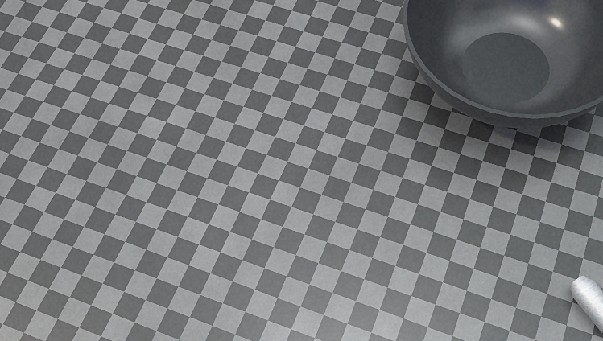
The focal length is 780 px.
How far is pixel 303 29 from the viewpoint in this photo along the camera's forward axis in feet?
1.989

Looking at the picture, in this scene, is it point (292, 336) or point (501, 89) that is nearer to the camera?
point (292, 336)

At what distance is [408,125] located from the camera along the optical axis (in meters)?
0.561

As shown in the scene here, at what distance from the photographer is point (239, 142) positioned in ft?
1.835

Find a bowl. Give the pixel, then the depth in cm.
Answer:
[522, 47], 58.4 cm

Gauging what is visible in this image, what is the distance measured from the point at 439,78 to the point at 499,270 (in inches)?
5.74

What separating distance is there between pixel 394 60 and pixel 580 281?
0.211 meters

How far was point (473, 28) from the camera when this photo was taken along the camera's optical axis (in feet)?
1.945

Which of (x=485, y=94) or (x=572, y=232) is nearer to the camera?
(x=572, y=232)

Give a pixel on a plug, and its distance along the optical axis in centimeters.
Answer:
(600, 310), 47.4 centimeters

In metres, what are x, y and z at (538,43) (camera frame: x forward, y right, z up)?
(0.585, 0.177, 0.095)

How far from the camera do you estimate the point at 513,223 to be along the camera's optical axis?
0.521 meters

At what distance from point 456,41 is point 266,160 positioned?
0.562 feet

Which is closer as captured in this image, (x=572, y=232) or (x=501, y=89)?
(x=572, y=232)

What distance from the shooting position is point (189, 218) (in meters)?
0.532

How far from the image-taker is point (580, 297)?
0.482 m

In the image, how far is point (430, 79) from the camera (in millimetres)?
511

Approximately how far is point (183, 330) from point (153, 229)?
76 millimetres

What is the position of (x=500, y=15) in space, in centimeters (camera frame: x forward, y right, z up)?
(59.5, 15.1, 11.8)
